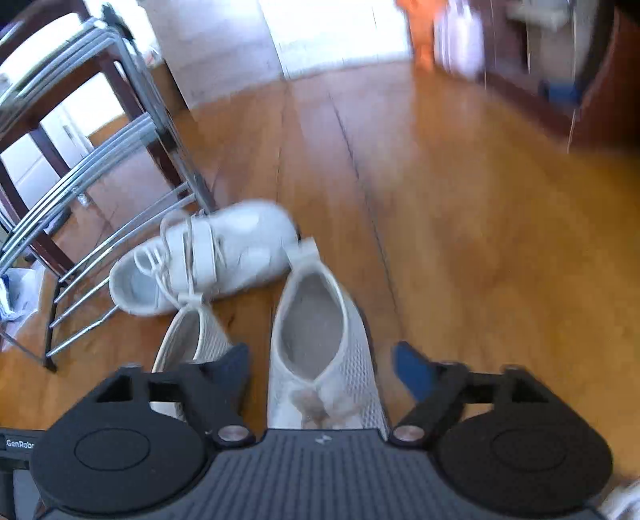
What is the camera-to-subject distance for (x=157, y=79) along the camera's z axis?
0.96 m

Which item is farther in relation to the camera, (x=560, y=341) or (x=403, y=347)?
(x=560, y=341)

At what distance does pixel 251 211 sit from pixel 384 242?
161mm

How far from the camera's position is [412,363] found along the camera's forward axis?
10.5 cm

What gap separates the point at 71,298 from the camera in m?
0.45

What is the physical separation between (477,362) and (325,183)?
33.9 cm

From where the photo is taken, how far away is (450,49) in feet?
2.12

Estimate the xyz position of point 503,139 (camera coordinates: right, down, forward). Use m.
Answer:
(0.342, -0.253, 0.438)

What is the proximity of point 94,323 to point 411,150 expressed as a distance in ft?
2.00

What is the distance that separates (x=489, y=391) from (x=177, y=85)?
1.44 meters

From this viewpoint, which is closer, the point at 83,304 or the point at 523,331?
the point at 523,331

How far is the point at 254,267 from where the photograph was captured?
0.33m

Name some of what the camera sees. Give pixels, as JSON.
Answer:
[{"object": "metal-bar shoe rack", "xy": [100, 159]}, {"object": "white lace-up sneaker", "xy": [208, 260]}]

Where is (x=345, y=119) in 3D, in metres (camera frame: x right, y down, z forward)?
(0.055, -0.345, 0.596)

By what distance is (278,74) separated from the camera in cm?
100.6

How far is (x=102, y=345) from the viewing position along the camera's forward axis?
1.161 ft

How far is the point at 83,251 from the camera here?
0.55 meters

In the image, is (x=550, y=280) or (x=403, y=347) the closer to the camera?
(x=403, y=347)
